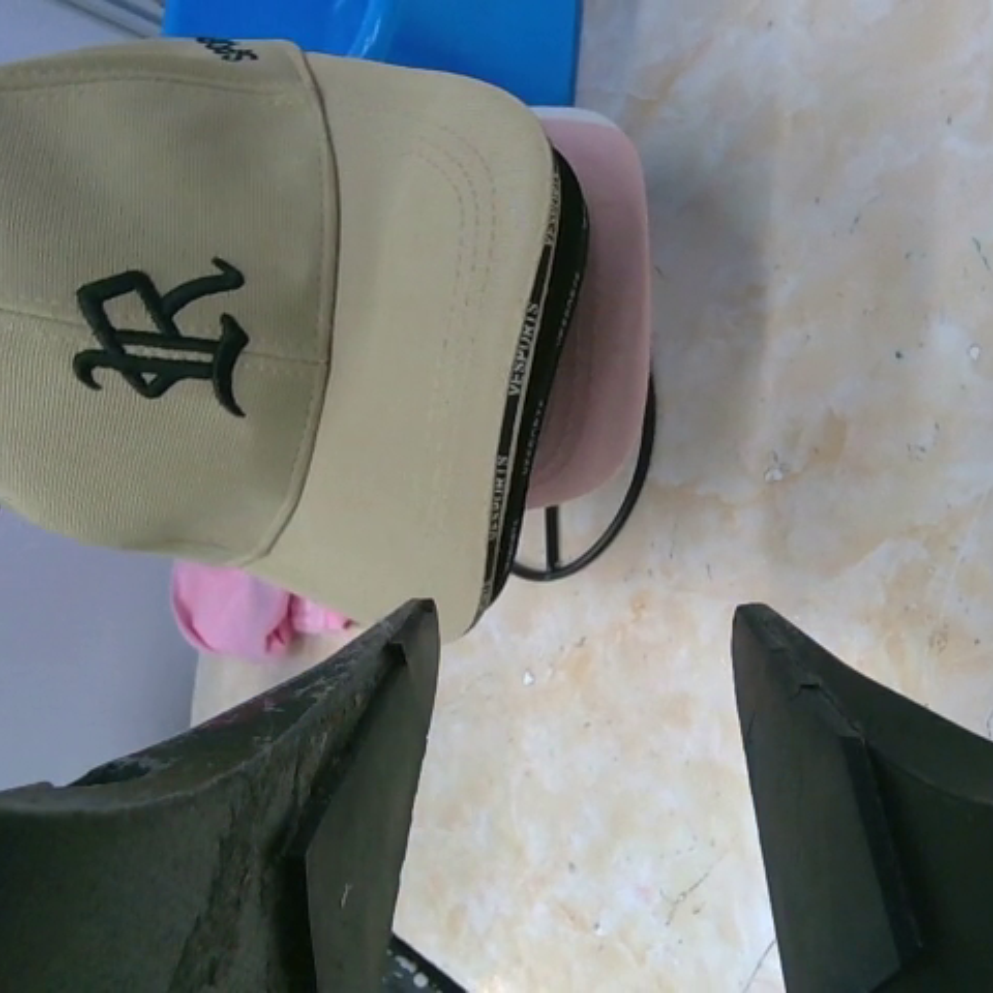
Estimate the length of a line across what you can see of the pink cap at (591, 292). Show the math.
True size ≈ 12.5 cm
Edge pixels: (588, 492), (594, 115)
Size in the image = √((594 − 588)² + (492 − 115)²) = 377 px
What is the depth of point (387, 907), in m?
0.113
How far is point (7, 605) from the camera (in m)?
0.725
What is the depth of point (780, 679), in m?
0.110
